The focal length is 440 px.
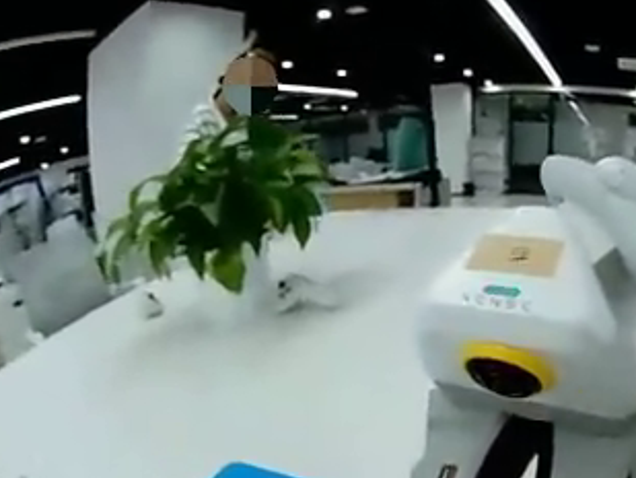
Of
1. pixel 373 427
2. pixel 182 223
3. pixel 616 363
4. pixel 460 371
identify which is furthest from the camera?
pixel 182 223

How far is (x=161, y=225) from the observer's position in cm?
68.2

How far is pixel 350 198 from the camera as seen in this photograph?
2.661m

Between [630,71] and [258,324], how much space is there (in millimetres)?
5651

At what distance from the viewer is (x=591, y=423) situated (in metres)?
0.109

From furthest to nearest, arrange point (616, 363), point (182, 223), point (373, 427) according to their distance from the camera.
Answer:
point (182, 223), point (373, 427), point (616, 363)

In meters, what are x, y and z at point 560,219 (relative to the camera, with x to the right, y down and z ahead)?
(0.067, -0.008, 0.111)

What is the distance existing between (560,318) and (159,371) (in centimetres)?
60.5

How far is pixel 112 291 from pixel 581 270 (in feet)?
7.603

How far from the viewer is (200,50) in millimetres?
2854

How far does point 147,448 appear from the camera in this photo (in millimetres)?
409

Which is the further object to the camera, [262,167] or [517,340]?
[262,167]

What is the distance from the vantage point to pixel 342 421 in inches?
15.43

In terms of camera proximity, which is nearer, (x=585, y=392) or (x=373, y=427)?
(x=585, y=392)

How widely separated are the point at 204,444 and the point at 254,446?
59 mm

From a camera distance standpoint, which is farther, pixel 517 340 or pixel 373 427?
pixel 373 427

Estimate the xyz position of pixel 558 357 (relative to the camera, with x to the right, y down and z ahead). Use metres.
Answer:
(0.058, 0.028, 0.091)

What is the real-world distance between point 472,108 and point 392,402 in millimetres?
5436

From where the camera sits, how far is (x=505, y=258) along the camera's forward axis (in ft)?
0.351

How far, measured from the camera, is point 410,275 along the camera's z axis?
0.830m

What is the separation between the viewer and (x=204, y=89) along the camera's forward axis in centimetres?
291.8

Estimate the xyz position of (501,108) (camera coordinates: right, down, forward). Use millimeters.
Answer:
(2132, -1766, 5053)

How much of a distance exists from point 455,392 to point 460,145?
5560 mm
